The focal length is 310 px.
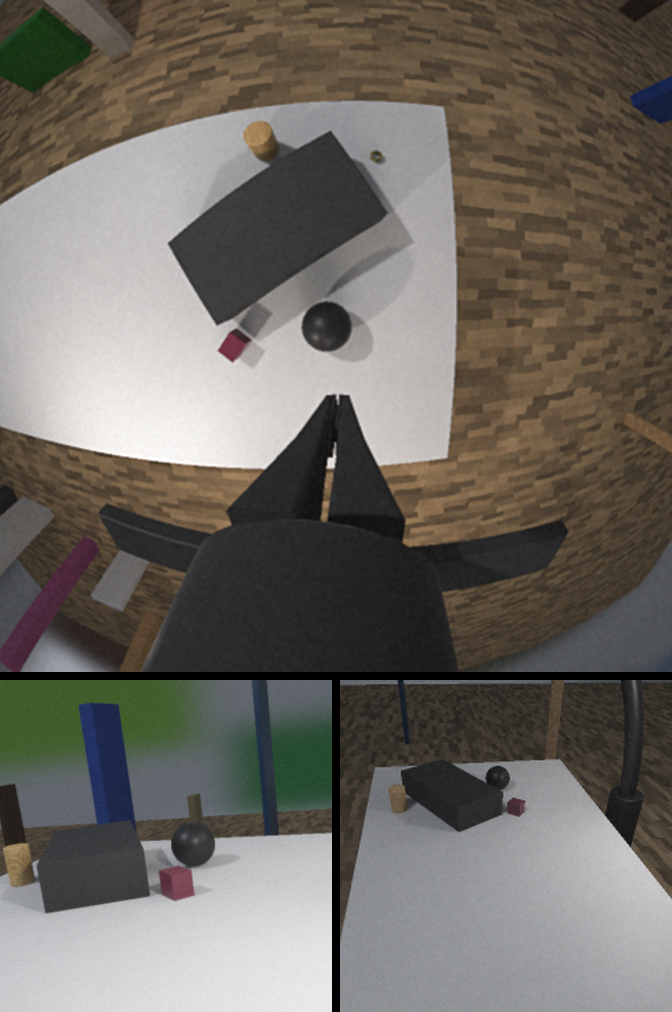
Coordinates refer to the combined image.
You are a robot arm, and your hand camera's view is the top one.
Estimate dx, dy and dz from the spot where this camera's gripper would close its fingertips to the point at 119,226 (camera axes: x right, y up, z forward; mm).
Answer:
(-366, 219, 250)

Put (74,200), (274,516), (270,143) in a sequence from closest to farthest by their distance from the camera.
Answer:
(274,516) → (270,143) → (74,200)

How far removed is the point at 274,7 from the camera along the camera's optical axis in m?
0.828

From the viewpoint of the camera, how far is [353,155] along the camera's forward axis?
0.391 metres

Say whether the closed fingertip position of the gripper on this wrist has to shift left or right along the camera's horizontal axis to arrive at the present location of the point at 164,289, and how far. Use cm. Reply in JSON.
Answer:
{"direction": "left", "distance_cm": 27.0}

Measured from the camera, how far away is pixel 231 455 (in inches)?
18.93

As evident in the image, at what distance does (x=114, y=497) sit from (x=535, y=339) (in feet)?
7.728

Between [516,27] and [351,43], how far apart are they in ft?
3.068

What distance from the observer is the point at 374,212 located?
348mm

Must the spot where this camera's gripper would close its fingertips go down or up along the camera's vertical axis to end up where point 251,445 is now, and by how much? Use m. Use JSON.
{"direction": "down", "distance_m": 0.144}

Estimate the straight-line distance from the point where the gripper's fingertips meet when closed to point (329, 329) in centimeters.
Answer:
21.9

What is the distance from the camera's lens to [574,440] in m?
1.224

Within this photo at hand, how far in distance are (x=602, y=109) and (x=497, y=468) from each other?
2015 mm

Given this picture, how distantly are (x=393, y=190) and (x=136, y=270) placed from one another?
0.417 meters

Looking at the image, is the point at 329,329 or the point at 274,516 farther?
the point at 329,329

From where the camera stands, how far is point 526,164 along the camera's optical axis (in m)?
0.977

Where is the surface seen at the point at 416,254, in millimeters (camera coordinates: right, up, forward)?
(114, 117, 418)

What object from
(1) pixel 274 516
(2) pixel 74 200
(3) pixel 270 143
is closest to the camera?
(1) pixel 274 516

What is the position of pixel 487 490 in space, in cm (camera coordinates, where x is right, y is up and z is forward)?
(74.4, -77.3, 126.7)

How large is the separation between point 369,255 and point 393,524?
393 millimetres

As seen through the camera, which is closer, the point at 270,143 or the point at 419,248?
the point at 270,143

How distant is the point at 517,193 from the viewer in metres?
1.006

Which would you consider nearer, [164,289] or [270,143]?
[270,143]

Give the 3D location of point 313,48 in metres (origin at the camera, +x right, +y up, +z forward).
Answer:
(-0.114, 1.200, 0.889)

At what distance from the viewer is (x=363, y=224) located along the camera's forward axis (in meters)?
0.351

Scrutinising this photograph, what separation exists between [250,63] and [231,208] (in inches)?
45.41

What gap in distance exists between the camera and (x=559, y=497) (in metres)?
1.301
